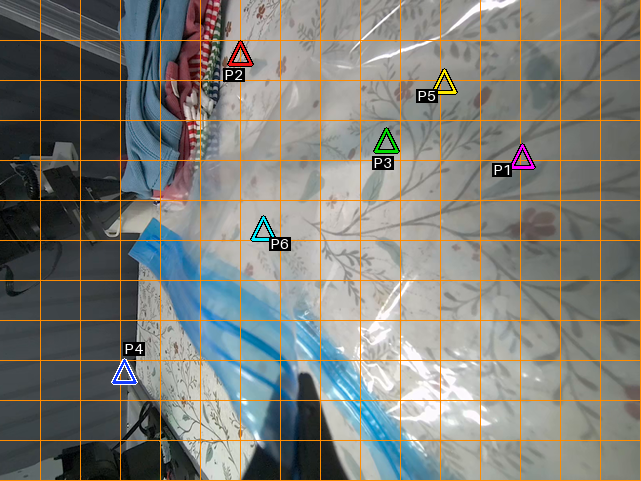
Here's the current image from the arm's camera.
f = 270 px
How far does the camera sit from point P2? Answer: Maybe 31.5 centimetres.
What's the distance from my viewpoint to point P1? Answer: Roughly 14.0 centimetres.
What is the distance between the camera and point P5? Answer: Maybe 16.4 centimetres.
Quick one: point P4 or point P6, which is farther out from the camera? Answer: I think point P4.
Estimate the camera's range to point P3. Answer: About 18.7 centimetres.
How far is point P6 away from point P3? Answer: Around 14.8 centimetres.
